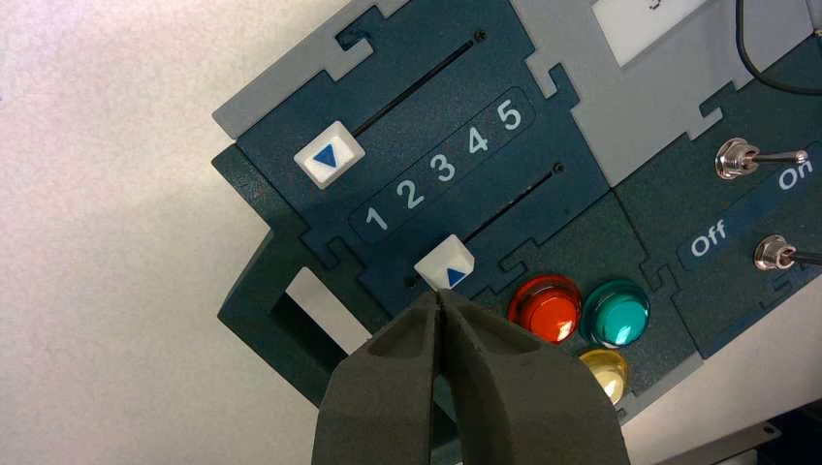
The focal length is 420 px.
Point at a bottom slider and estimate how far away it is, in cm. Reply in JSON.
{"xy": [445, 263], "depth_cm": 14.9}
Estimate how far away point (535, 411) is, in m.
0.070
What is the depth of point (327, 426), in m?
0.070
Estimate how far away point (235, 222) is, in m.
0.226
